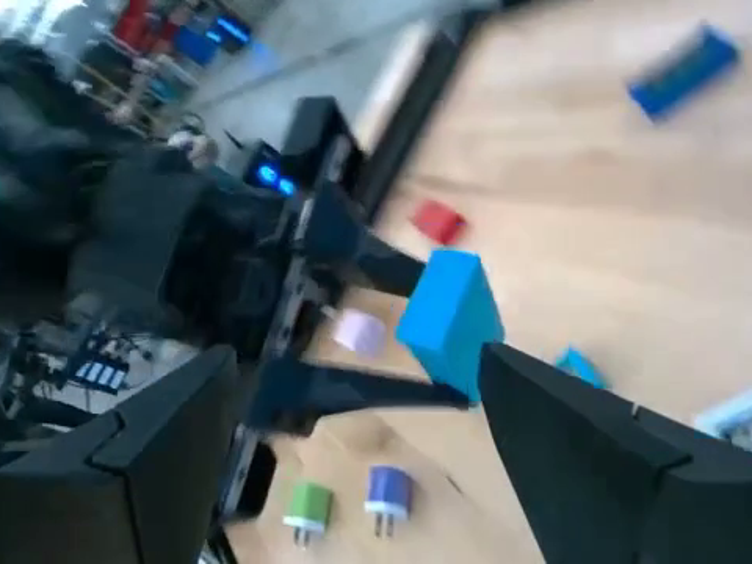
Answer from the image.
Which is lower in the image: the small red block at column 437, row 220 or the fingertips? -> The fingertips.
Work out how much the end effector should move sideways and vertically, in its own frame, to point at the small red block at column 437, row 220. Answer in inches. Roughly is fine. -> Right 4 inches; down 3 inches.
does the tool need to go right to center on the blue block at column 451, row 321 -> Yes.
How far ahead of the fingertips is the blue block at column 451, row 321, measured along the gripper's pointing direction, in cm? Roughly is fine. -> About 4 centimeters.
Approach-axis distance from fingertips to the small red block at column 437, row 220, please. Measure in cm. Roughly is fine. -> About 41 centimeters.
